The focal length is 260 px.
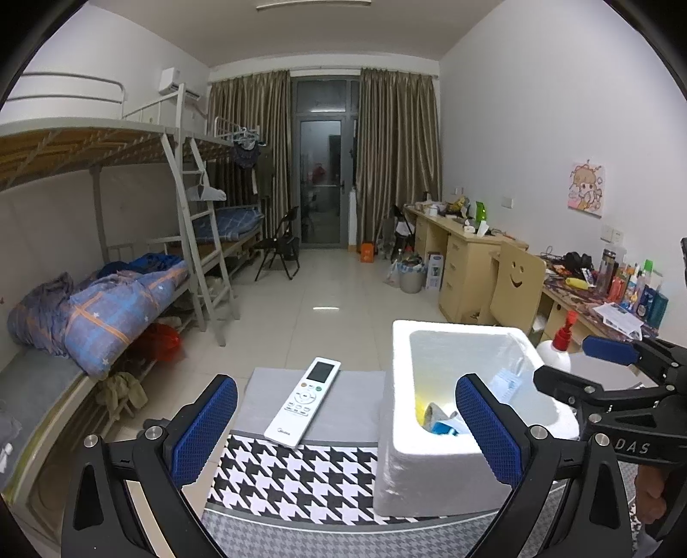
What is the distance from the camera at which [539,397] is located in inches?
7.81

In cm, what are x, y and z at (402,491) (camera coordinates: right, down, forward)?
(4.9, 16.6, 18.0)

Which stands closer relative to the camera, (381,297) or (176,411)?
(176,411)

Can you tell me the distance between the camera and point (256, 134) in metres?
2.561

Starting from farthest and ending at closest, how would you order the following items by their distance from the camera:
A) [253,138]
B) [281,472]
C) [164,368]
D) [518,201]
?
1. [253,138]
2. [518,201]
3. [164,368]
4. [281,472]

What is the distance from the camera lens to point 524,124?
1382mm

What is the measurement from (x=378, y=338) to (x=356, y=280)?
3.540ft

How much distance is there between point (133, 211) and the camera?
72.43 inches

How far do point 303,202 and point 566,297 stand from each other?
3.517 m

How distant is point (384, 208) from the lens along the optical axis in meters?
3.465

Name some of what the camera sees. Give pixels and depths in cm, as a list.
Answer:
- box (399, 429): 17.0 cm
- grey tabletop (352, 412): 37.1 cm
- white remote control (303, 401): 36.5 cm
- houndstooth cloth (301, 477): 27.1 cm

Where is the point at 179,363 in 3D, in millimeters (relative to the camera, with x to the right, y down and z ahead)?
(-1110, 431, 1475)

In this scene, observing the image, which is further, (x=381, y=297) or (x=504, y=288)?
(x=381, y=297)

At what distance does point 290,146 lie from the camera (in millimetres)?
3126

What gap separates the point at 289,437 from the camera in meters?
0.309

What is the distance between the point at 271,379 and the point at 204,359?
55.09 inches

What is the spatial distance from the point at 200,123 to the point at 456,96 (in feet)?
11.372

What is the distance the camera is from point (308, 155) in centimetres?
333.8
